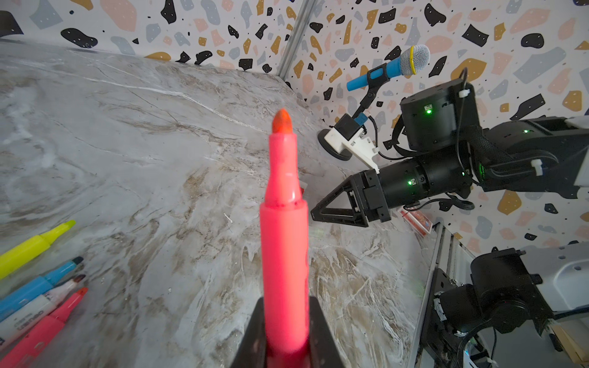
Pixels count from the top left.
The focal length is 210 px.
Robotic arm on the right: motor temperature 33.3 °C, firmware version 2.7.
Estimate the distance between the camera and point <278, 333>. Use centimeters. A rough figure will do. Say it as you would aloud. Six centimetres
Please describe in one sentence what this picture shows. A black gripper holds a bright pink marker above a marble-patterned table, with other markers lying to the left and black robotic arms and a blue and yellow microphone to the right.
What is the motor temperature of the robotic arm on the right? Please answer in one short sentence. The motor temperature is 33.3 °C.
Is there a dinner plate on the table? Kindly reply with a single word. No
Which has the lower depth value, point <360, 263> or the pink pen at <284, 229>? The pink pen at <284, 229>
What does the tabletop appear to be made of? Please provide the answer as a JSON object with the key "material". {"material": "marble or a marble-effect surface"}
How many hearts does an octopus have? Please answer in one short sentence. An octopus has three hearts.
